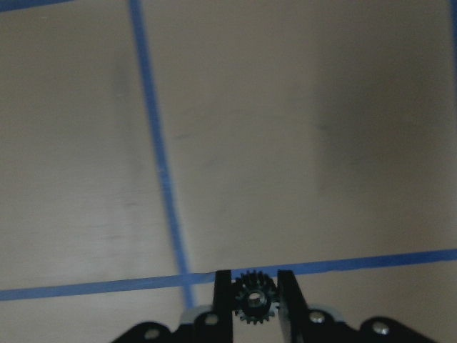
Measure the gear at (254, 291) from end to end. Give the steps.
Actual size ≈ 2.1 cm
Edge pixels: (253, 272), (258, 321)
Apparent size = √((258 − 253)² + (321 − 272)²) = 49 px
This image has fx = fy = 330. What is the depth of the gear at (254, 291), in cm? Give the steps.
Distance from the camera = focal length × actual size ÷ apparent size = 330 × 2.1 ÷ 49 = 14.1 cm
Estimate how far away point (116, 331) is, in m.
0.30
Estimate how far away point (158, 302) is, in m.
0.29
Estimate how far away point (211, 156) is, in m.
0.27
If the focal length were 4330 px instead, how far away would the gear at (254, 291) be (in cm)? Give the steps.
Distance from the camera = focal length × actual size ÷ apparent size = 4330 × 2.1 ÷ 49 = 185.6 cm
